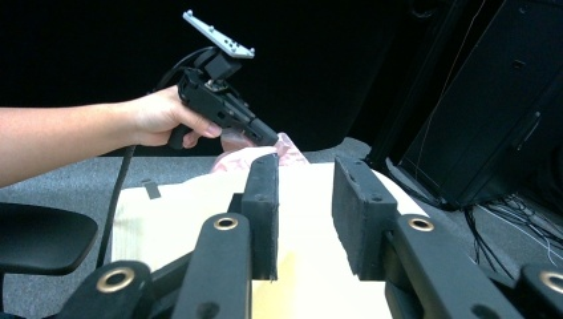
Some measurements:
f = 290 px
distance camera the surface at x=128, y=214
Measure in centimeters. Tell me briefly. The surface at x=128, y=214 sits 50.7cm from the camera.
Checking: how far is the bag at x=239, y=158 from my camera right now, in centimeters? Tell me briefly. From the viewpoint of this photo, the bag at x=239, y=158 is 35.3cm away.
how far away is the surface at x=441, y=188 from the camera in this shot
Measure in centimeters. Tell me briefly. The surface at x=441, y=188 has a depth from the camera of 175.9cm.
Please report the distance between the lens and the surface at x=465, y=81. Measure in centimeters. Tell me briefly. The surface at x=465, y=81 is at a depth of 146.7cm.
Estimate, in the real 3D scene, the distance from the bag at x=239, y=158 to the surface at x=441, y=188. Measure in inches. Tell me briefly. Taking depth into account, the bag at x=239, y=158 and the surface at x=441, y=188 are 69.1in apart.
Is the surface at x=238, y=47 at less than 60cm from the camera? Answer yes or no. yes
